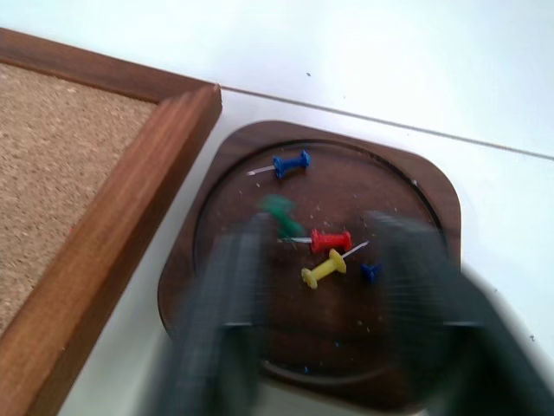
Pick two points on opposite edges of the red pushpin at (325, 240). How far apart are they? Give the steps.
Physical size ~ 2.1 cm
Edge pixels: (293, 240), (351, 240)
Size in the image = 351 - 293 = 58 px
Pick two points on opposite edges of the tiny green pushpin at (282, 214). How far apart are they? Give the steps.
Physical size ~ 1.8 cm
Edge pixels: (271, 195), (296, 236)
Size in the image = sqrt((296 - 271)**2 + (236 - 195)**2) = 48 px
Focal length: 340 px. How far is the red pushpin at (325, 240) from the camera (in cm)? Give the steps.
Distance = focal length * physical size / size in the image = 340 * 2.1 / 58 = 12.3 cm
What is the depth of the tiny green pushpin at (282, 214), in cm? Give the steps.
Distance = focal length * physical size / size in the image = 340 * 1.8 / 48 = 12.8 cm
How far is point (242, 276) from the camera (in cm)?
6.6
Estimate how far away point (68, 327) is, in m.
0.09
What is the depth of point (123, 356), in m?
0.10
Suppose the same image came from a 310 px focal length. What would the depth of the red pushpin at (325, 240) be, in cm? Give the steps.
Distance = focal length * physical size / size in the image = 310 * 2.1 / 58 = 11.2 cm
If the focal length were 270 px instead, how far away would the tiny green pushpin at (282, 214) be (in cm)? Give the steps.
Distance = focal length * physical size / size in the image = 270 * 1.8 / 48 = 10.1 cm
